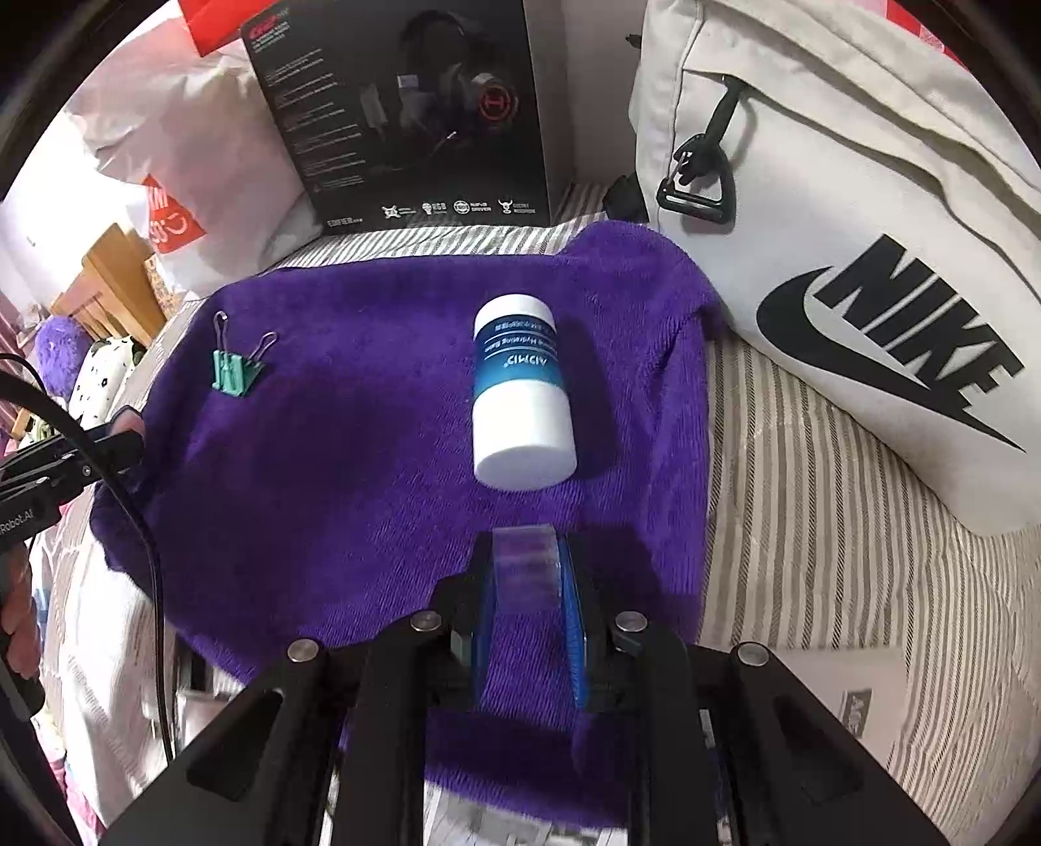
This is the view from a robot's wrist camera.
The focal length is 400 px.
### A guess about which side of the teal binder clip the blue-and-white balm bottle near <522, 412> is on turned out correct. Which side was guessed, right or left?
right

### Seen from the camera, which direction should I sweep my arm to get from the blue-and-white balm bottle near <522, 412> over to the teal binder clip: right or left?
left

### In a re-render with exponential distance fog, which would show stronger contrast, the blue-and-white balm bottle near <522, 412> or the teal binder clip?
the blue-and-white balm bottle

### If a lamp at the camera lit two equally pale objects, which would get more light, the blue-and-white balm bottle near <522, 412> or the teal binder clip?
the blue-and-white balm bottle

